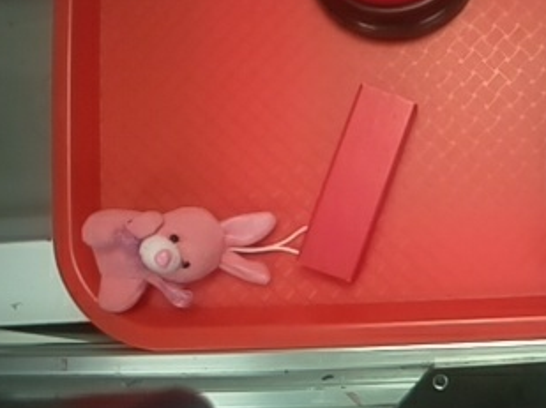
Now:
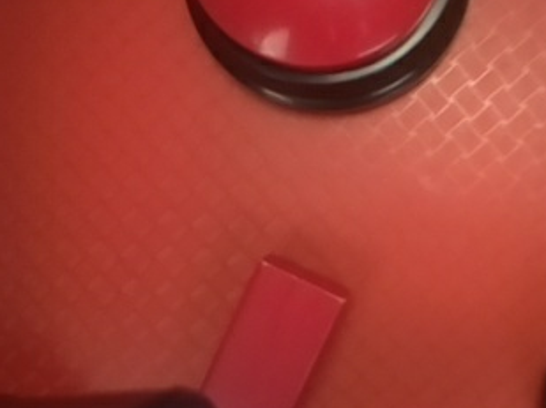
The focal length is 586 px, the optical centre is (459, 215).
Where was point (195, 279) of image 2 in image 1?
[319, 113]
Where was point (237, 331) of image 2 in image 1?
[351, 131]
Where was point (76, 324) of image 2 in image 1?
[243, 152]
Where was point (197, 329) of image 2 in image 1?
[322, 146]
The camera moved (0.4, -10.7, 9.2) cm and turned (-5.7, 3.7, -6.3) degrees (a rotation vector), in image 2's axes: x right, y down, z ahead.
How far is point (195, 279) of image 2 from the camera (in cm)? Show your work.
In image 1: (319, 113)
Lens distortion: small
With the camera's turn undone = (319, 113) rotated by (5.7, -3.7, 6.3) degrees = (290, 32)
Disparity in y = 32 - 279 = -247 px
Pixels from centre = 32 - 215 = -183 px
Depth = (focal length * move down - pixels from centre * move ahead) / disparity = (586 * (-10.7) - (-183) * 9.2) / (-247) = (-6270.2 - (-1683.6)) / (-247) = -4586.6 / (-247) = 18.6 cm
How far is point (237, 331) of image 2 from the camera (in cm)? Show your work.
In image 1: (351, 131)
Lens distortion: small
With the camera's turn undone = (351, 131) rotated by (5.7, -3.7, 6.3) degrees = (322, 55)
Disparity in y = 55 - 331 = -276 px
Pixels from centre = 55 - 215 = -160 px
Depth = (focal length * move down - pixels from centre * move ahead) / disparity = (586 * (-10.7) - (-160) * 9.2) / (-276) = (-6270.2 - (-1472)) / (-276) = -4798.2 / (-276) = 17.4 cm
